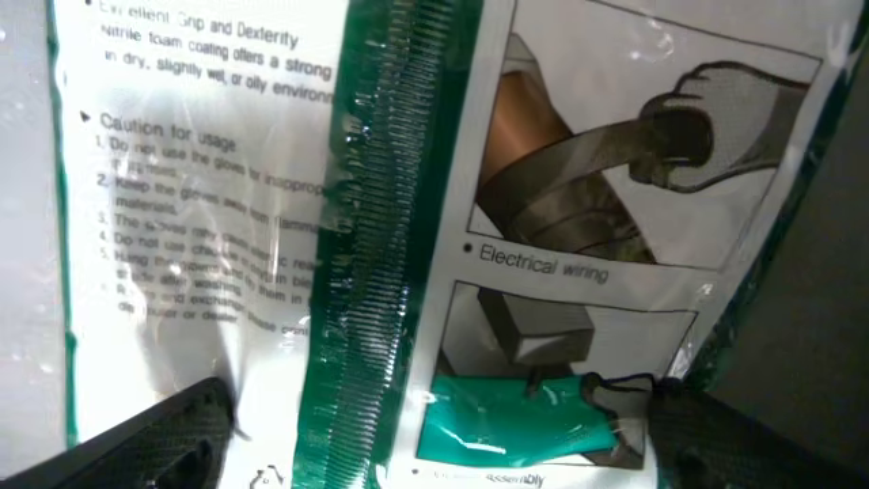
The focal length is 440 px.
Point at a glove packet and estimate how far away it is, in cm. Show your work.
Pixel: (406, 245)
Opposite edges: (65, 244), (771, 244)
Size in pixels = 771 − 65 = 706 px
Actual size ≈ 13.4 cm
Depth = focal length × actual size ÷ size in pixels = 440 × 13.4 ÷ 706 = 8.4 cm
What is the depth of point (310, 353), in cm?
8.5
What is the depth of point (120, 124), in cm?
7.7
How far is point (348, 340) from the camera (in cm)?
8.3
